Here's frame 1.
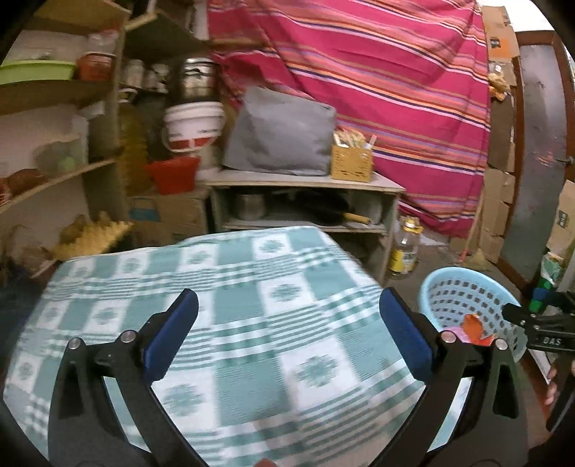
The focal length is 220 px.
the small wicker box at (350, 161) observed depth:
79.1 centimetres
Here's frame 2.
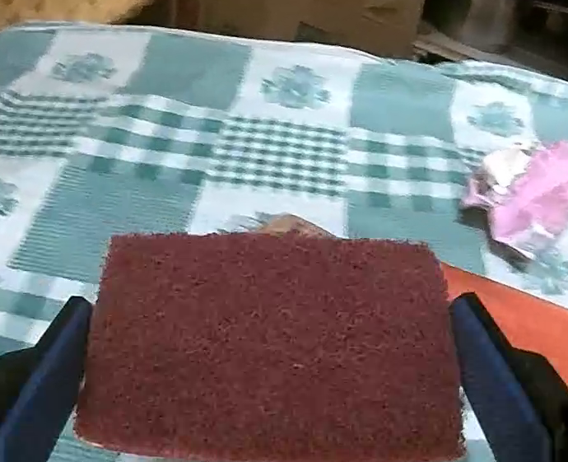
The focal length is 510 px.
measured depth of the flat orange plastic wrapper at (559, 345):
21.7 centimetres
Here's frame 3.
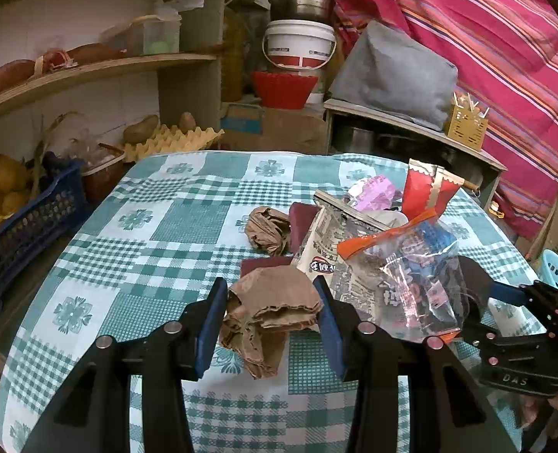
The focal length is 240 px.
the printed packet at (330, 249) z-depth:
19.0 centimetres
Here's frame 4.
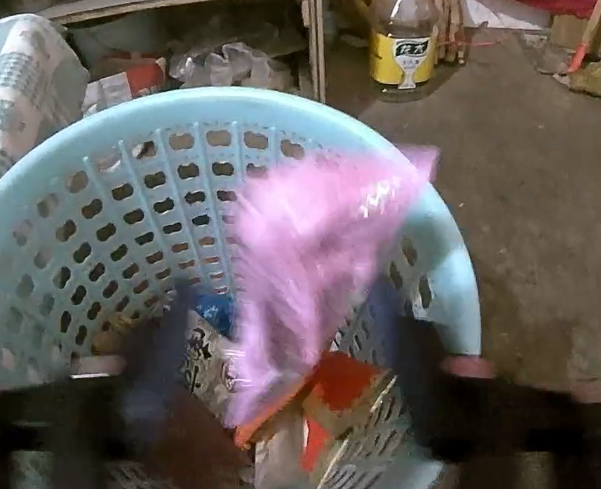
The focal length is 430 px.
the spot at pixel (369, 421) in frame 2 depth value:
10.0 centimetres
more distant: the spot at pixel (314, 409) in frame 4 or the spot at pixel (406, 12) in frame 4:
The spot at pixel (406, 12) in frame 4
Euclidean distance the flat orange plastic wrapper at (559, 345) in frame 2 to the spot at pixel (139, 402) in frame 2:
20.1 centimetres
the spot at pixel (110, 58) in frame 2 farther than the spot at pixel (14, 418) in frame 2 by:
27.8 centimetres
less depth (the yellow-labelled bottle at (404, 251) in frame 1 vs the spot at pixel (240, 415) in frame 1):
The spot at pixel (240, 415) in frame 1
